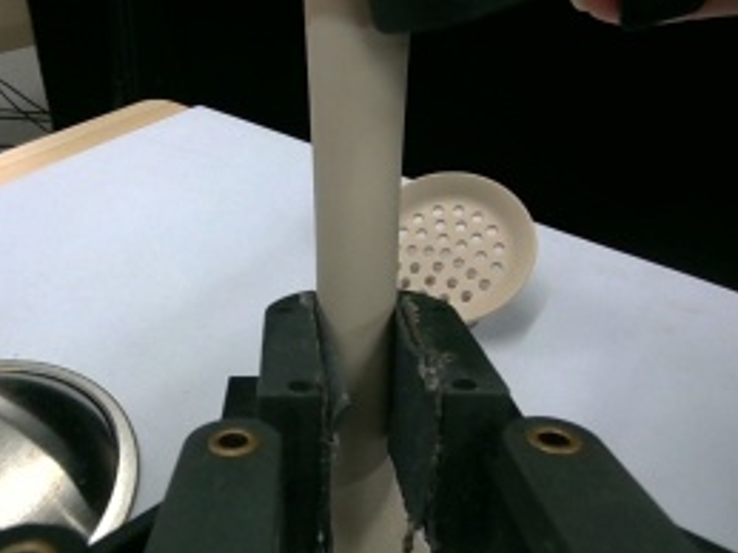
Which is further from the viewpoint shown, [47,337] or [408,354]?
[47,337]

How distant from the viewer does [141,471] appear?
261 millimetres

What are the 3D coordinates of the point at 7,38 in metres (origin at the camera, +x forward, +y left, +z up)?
(1.619, 0.992, 0.655)

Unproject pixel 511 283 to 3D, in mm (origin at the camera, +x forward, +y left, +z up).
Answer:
(364, -80, -4)

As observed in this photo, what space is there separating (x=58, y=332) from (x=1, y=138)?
1938mm

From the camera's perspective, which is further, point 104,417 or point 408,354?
point 104,417

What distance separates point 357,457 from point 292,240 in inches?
13.75

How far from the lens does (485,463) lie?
0.075 metres

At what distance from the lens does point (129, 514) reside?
0.243 m

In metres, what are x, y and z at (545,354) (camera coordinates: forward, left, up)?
(0.363, -0.100, -0.045)

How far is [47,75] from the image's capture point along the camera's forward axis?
1.425 meters

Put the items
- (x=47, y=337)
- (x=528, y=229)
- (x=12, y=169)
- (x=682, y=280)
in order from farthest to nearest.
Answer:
(x=12, y=169), (x=682, y=280), (x=528, y=229), (x=47, y=337)

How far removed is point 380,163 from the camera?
0.080 m

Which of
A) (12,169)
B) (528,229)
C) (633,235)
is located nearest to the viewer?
(528,229)

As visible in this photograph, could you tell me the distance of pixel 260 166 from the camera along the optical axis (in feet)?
1.696

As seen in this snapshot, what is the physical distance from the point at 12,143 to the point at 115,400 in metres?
1.938

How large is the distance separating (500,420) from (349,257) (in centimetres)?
2.7

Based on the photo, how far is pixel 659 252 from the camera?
43.46 inches

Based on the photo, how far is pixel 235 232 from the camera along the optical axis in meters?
0.430

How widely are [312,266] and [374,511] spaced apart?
0.326 meters

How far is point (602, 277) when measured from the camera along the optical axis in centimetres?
43.3

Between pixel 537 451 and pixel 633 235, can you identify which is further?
pixel 633 235
